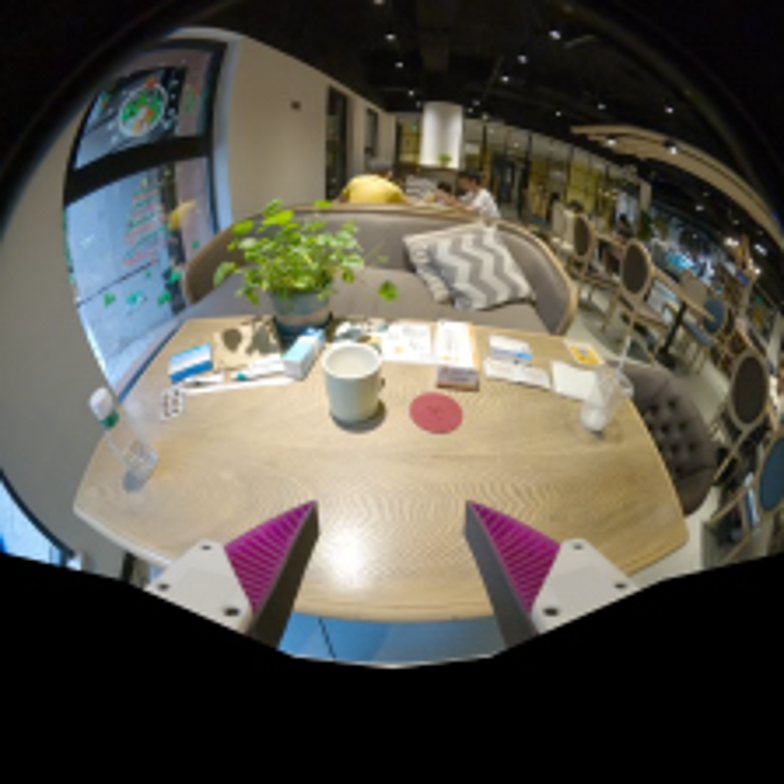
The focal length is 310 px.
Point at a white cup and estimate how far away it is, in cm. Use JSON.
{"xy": [355, 383], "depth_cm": 41.6}
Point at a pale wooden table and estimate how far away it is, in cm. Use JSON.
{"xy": [351, 491], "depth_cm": 39.1}
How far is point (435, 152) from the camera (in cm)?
382.6
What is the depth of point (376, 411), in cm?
50.2
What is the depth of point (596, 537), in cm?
33.0
